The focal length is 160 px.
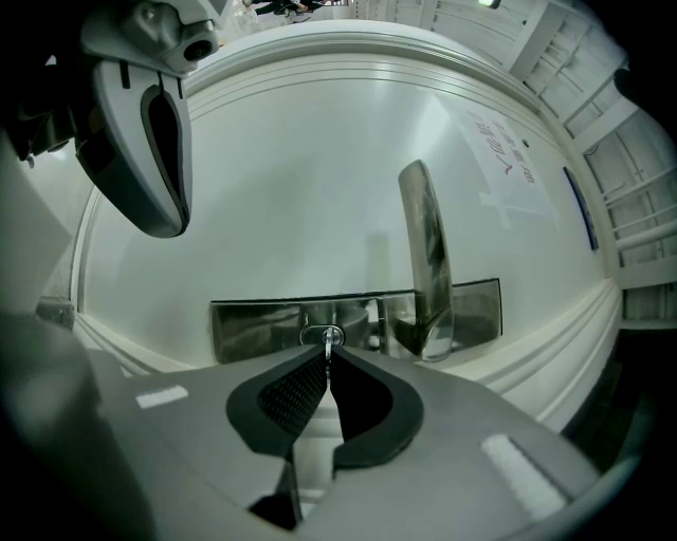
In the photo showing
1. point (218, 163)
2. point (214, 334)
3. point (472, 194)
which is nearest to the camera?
point (214, 334)

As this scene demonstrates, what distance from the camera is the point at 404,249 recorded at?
15.6 centimetres

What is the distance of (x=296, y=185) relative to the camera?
6.76 inches

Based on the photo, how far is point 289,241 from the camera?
0.161m

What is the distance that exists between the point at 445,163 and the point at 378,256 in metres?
0.174

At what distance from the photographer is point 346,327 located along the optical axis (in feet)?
0.448

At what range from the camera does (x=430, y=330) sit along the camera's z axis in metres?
0.085

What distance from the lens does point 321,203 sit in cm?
16.7

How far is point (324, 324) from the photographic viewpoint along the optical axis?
13.7cm

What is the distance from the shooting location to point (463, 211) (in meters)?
0.161

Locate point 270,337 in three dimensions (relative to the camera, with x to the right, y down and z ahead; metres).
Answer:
(-0.063, 0.067, 0.139)

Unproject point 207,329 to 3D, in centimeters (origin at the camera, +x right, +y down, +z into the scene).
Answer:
(-14.8, 7.1, 14.8)

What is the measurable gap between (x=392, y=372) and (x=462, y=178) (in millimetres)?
249

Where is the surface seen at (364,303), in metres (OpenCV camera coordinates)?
(0.025, 0.033, 0.140)

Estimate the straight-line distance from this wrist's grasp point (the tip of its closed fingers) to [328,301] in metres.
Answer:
0.042

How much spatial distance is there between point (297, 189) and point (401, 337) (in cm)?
18.5

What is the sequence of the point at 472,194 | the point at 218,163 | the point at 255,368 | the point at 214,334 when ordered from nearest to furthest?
the point at 255,368 → the point at 214,334 → the point at 472,194 → the point at 218,163

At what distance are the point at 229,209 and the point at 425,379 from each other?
24.3 centimetres

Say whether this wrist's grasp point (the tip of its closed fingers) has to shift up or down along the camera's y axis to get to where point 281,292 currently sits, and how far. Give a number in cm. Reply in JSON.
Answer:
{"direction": "up", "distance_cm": 2.9}

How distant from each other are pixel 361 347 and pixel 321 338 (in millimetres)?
37

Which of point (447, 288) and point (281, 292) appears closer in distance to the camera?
point (447, 288)

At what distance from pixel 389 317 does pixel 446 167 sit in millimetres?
212

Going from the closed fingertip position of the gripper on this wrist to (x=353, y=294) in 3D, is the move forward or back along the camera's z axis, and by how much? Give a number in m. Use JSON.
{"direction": "forward", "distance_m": 0.045}

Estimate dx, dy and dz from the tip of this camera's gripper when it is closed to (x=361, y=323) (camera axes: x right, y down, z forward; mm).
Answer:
(29, -3, 30)

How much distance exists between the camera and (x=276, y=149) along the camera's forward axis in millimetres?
184

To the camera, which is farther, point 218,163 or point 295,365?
point 218,163

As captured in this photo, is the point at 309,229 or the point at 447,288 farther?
the point at 309,229
